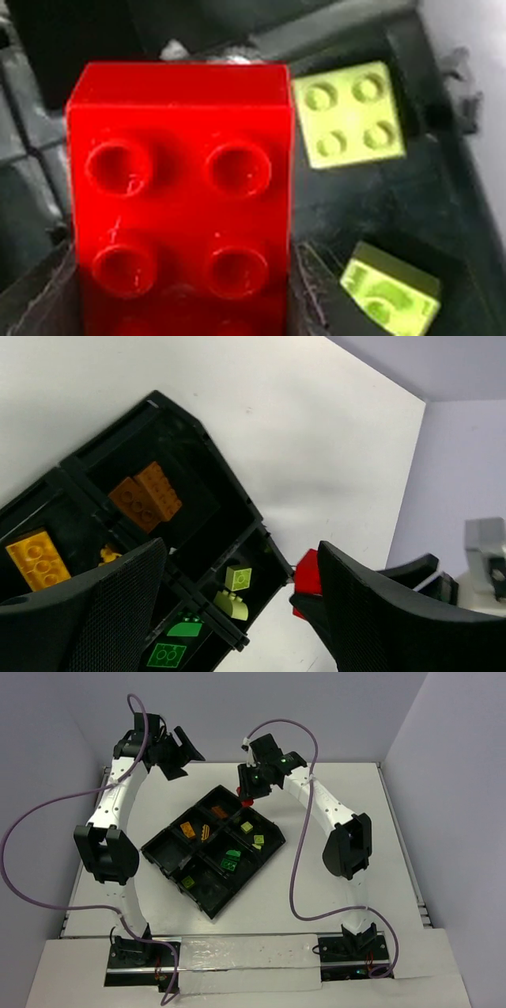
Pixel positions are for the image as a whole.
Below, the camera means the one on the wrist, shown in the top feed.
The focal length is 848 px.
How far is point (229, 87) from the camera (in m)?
0.129
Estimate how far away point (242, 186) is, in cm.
12.5
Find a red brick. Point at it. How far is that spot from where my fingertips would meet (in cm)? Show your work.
Where the fingertips would meet: pixel (186, 260), depth ≈ 14.9 cm
Red brick: pixel (180, 257), depth ≈ 13.2 cm
Forward = object depth − fingertip depth = 13.2 − 14.9 = -1.7 cm
Right of the fingertips ≈ 0.0 cm
Down from the fingertips ≈ -0.2 cm
Distance = √(forward² + right² + down²) = √((-1.7)² + 0.0² + (-0.2)²) = 1.7 cm
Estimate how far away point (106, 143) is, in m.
0.122
